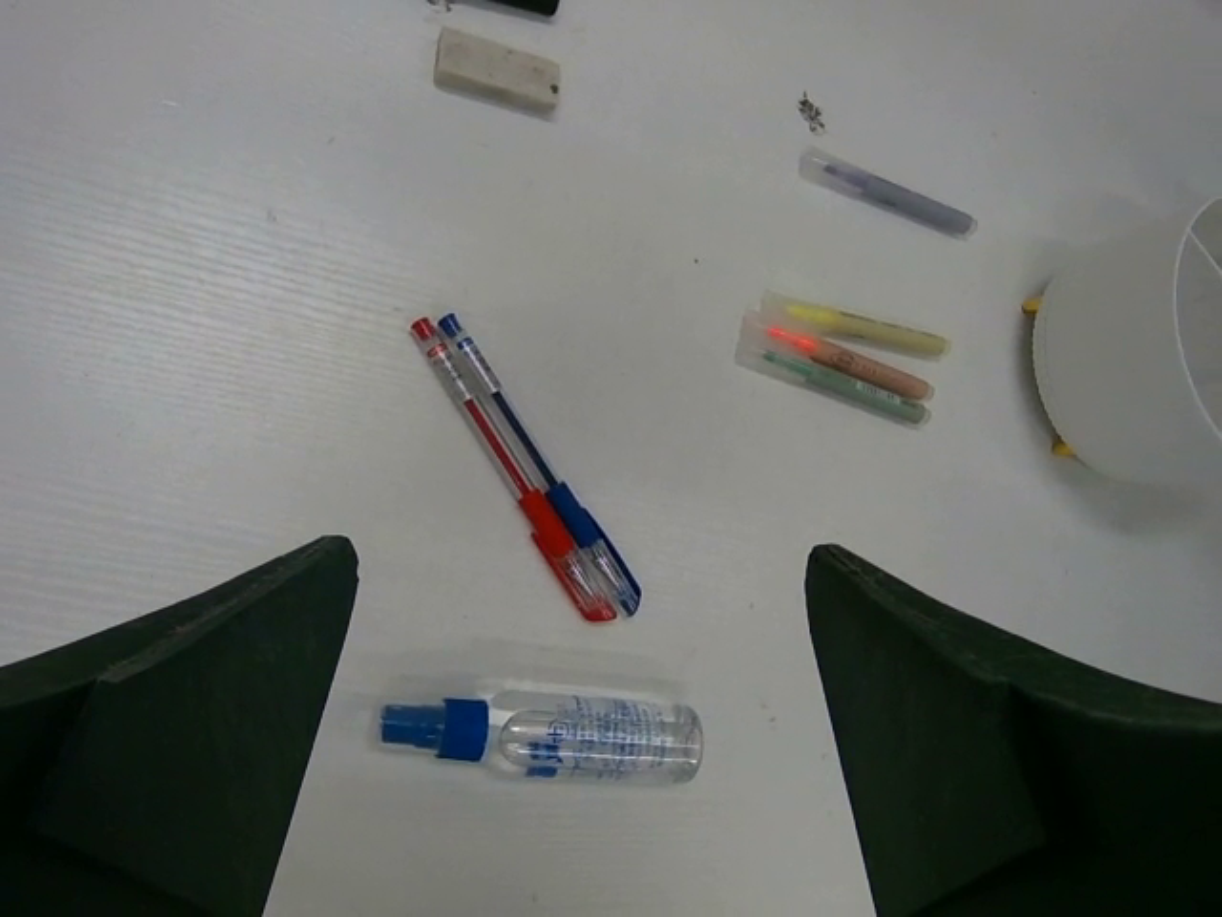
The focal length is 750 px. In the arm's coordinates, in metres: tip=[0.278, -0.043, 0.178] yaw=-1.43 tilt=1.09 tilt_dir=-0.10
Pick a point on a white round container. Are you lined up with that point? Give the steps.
White round container: pixel (1127, 348)
Spot straight below the gripper: (425, 569)
Gap right in the image ≈ 0.329 m
Gap up in the image ≈ 0.111 m
Image right, in the arm's axes = (cos(yaw), sin(yaw)) = (cos(-1.43), sin(-1.43)) = (0.140, -0.990)
Image up, in the arm's axes = (-sin(yaw), cos(yaw)) = (0.990, 0.140)
Move = gap right × image right + gap up × image up = 0.329 × (0.140, -0.990) + 0.111 × (0.990, 0.140) = (0.156, -0.310) m
Goal = tip + move = (0.278, -0.043) + (0.156, -0.310) = (0.434, -0.353) m
Distance to move = √(0.156² + (-0.310)²) = 0.347 m
Lined up (within 0.02 m)? 0.347 ≥ 0.02, so no
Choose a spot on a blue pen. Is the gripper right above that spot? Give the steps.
Blue pen: pixel (587, 533)
Spot straight below the gripper: (425, 569)
Gap right in the image ≈ 0.066 m
Gap up in the image ≈ 0.016 m
Image right, in the arm's axes = (cos(yaw), sin(yaw)) = (cos(-1.43), sin(-1.43)) = (0.140, -0.990)
Image up, in the arm's axes = (-sin(yaw), cos(yaw)) = (0.990, 0.140)
Move = gap right × image right + gap up × image up = 0.066 × (0.140, -0.990) + 0.016 × (0.990, 0.140) = (0.025, -0.063) m
Goal = tip + move = (0.278, -0.043) + (0.025, -0.063) = (0.303, -0.106) m
Distance to move = √(0.025² + (-0.063)²) = 0.068 m
Lined up (within 0.02 m)? 0.068 ≥ 0.02, so no
